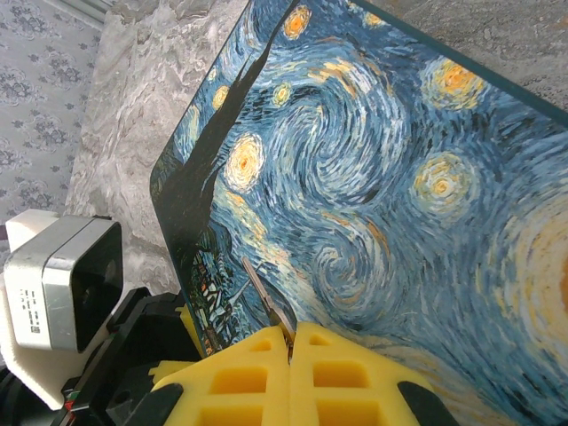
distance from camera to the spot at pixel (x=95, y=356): 159mm
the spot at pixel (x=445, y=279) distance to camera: 78mm
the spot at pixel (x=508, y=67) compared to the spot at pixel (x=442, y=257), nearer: The spot at pixel (x=442, y=257)
